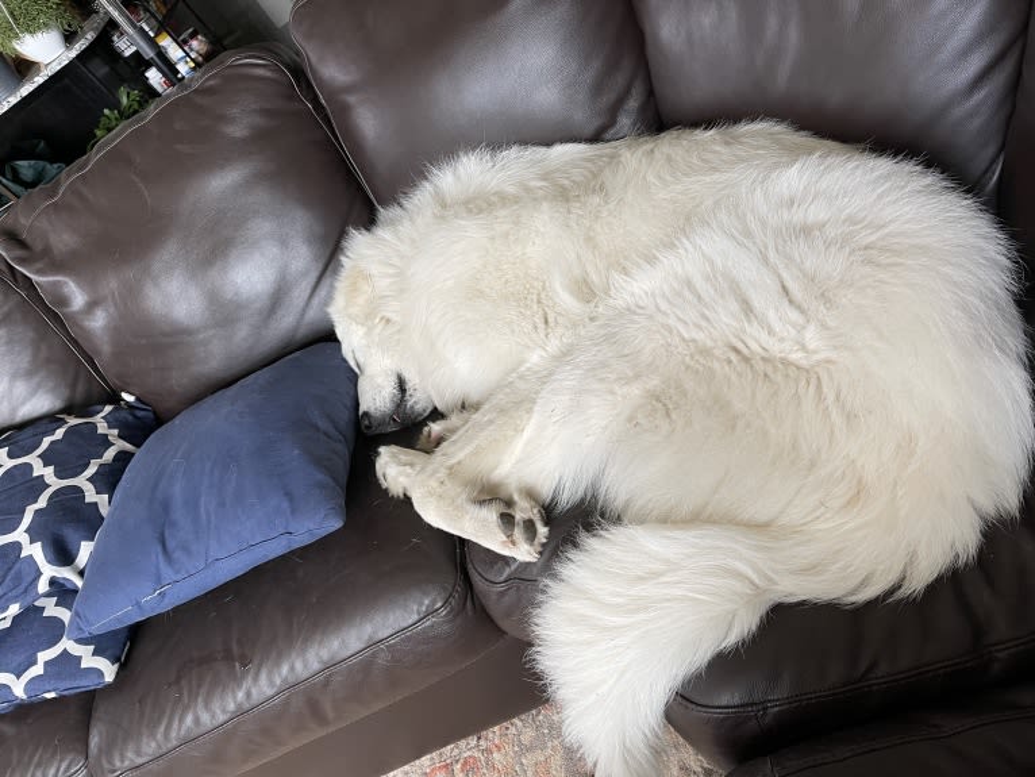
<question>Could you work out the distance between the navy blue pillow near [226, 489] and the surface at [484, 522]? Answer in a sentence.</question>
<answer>The 3D distance between the navy blue pillow near [226, 489] and the surface at [484, 522] comes to 13.4 in.</answer>
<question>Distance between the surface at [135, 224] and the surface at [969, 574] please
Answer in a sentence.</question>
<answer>The surface at [135, 224] and the surface at [969, 574] are 48.2 in apart.</answer>
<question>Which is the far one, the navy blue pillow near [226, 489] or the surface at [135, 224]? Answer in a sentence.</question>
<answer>For the navy blue pillow near [226, 489] versus the surface at [135, 224], the deeper object is the surface at [135, 224].</answer>
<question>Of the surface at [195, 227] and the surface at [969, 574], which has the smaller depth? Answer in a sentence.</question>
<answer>Between the surface at [969, 574] and the surface at [195, 227], the nearer to the camera turns out to be the surface at [969, 574].</answer>
